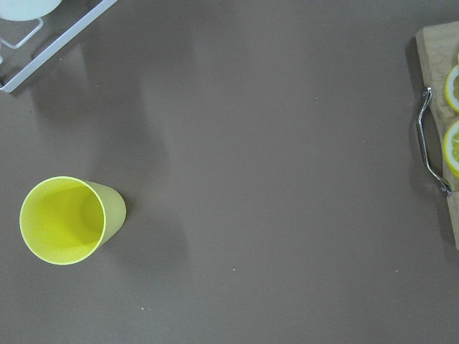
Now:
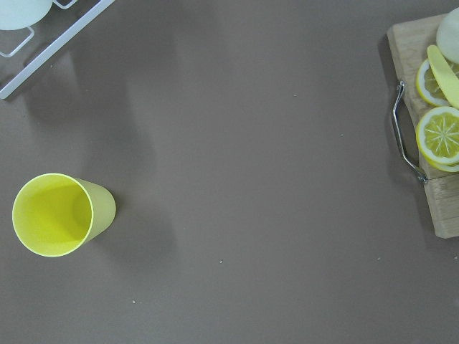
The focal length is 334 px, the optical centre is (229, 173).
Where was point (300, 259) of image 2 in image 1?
[316, 269]
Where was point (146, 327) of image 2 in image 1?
[155, 334]
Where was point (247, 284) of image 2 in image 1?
[260, 294]
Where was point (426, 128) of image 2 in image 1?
[454, 139]
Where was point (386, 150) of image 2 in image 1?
[409, 159]
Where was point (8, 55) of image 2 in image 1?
[15, 46]
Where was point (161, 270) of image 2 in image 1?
[171, 276]
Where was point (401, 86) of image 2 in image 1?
[428, 93]
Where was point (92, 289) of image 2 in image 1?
[99, 294]
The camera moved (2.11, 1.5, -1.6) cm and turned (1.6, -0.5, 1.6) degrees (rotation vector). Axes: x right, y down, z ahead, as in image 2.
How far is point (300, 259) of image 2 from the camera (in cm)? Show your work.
Same point in image 1: (316, 269)
Lens distortion: small
Corrected for the turn = (316, 269) rotated by (-1.6, 0.5, -1.6) degrees = (323, 277)
Disparity in x = 323 - 300 = 23 px
Pixels from centre = 323 - 229 = 94 px
Depth = (focal length * move right - pixels from centre * move ahead) / disparity = (334 * 2.11 - 94 * (-1.6)) / 23 = (704.74 - (-150.4)) / 23 = 855.14 / 23 = 37.2 cm
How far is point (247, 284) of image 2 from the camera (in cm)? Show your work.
Same point in image 1: (260, 294)
Lens distortion: small
Corrected for the turn = (260, 294) rotated by (-1.6, 0.5, -1.6) degrees = (267, 304)
Disparity in x = 267 - 247 = 20 px
Pixels from centre = 267 - 229 = 38 px
Depth = (focal length * move right - pixels from centre * move ahead) / disparity = (334 * 2.11 - 38 * (-1.6)) / 20 = (704.74 - (-60.8)) / 20 = 765.54 / 20 = 38.3 cm
